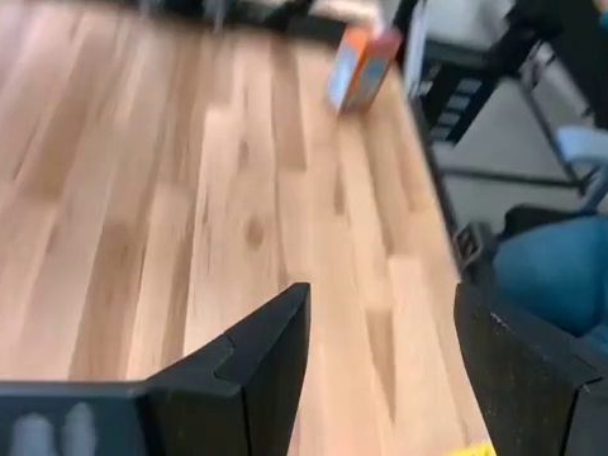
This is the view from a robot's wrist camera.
Input: What's the z-distance of the orange box from the camera? Answer in centimetres.
Output: 53.0 cm.
Input: If you measured the orange box with a tape, what would you get along its longest side? Answer in centimetres.
Output: 11.9 cm.
